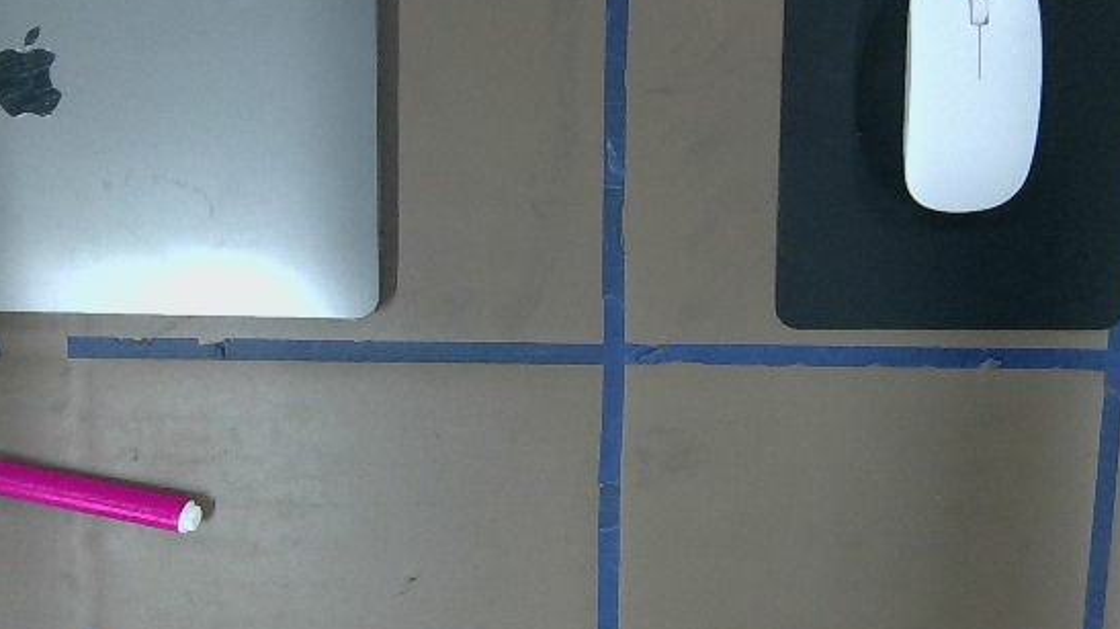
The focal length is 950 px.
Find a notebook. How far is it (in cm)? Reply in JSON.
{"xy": [166, 74], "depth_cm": 41.4}
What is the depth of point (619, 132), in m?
0.429
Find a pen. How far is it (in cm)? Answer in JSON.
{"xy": [84, 496], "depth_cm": 43.6}
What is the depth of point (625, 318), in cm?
44.0
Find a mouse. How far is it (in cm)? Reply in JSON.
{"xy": [973, 78], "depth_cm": 40.2}
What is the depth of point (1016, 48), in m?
0.403
